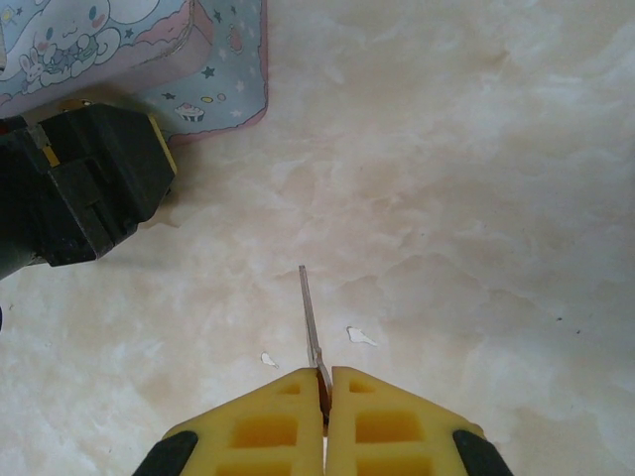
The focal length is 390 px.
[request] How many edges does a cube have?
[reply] 12
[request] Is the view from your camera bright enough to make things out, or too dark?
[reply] Bright enough
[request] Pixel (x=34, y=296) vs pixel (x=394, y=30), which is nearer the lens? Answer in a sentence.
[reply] That's pixel (x=394, y=30).
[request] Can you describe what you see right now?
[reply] My yellow gripper fingers are holding a thin, narrow object over a cream marbled surface, with a black device and a pastel cartoon-decorated box at the upper left.
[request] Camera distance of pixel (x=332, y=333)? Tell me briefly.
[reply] About 0.198m.
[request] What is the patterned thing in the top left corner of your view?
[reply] A box with cartoon decorations
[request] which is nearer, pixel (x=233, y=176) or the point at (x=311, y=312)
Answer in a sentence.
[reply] That would be the point at (x=311, y=312).
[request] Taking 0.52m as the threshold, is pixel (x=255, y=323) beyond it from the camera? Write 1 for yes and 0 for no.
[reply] 0
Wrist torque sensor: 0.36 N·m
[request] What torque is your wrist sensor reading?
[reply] 0.36 N·m
